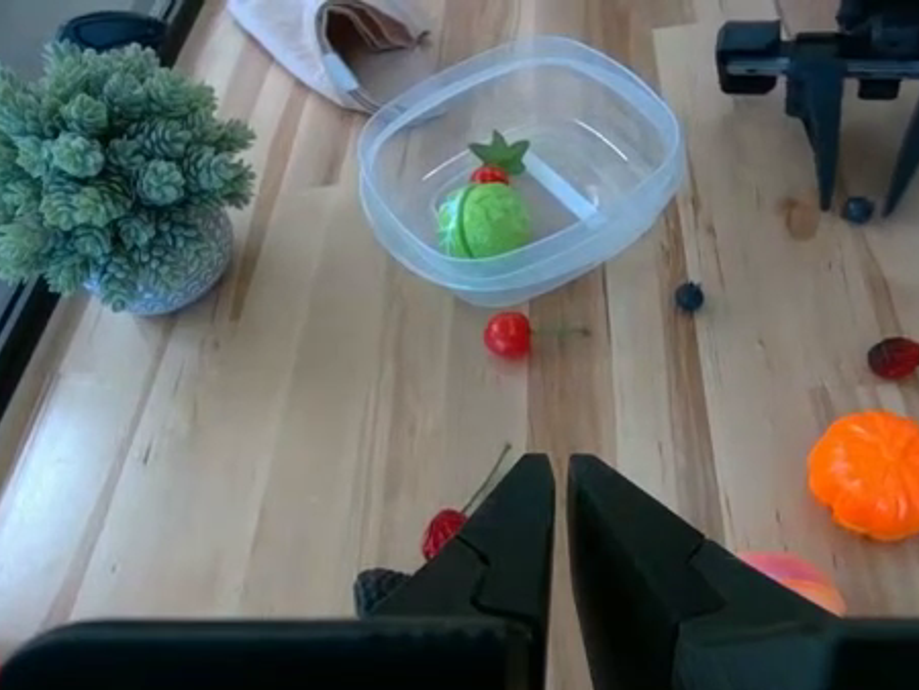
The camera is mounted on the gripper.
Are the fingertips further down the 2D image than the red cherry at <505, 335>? yes
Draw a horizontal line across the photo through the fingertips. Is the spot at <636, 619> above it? no
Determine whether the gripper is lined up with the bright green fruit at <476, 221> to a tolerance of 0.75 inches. no
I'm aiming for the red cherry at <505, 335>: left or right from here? left
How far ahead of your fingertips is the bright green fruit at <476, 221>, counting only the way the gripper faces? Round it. 10 inches
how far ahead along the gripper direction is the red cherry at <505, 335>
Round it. 9 inches
